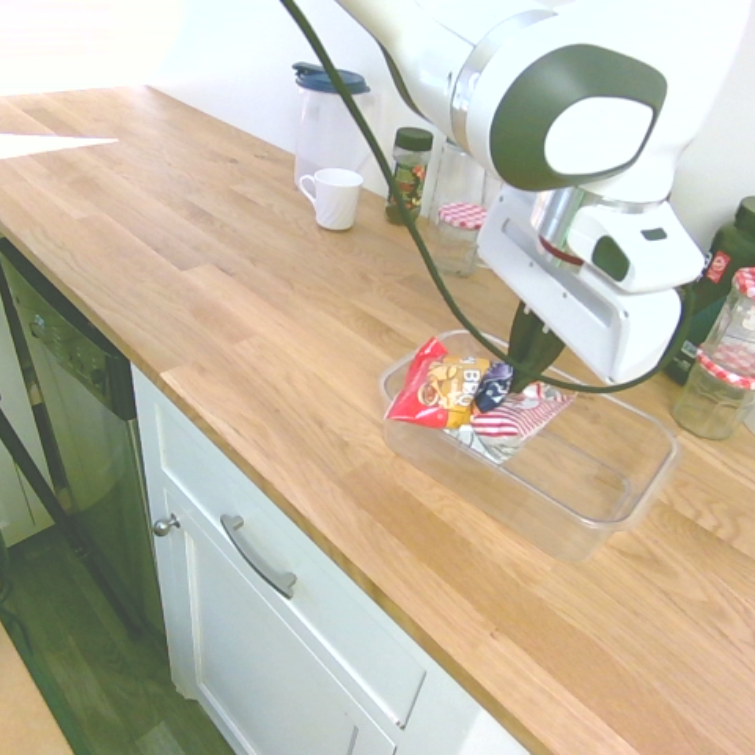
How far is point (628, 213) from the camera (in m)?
0.414
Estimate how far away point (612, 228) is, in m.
0.412
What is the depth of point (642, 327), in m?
0.417
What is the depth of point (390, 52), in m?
0.412
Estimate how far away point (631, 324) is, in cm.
42.0
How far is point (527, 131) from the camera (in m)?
0.336
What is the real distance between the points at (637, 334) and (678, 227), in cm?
8.2
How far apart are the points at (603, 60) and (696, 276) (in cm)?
17.3
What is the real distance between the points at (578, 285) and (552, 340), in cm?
6.0
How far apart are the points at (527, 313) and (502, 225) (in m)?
0.081
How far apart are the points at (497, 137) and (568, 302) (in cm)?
17.9
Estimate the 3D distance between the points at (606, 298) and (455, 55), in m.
0.202
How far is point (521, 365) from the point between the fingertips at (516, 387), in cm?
3.7
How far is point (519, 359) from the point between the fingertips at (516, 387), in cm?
3.9
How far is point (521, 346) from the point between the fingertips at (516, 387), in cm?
5.2
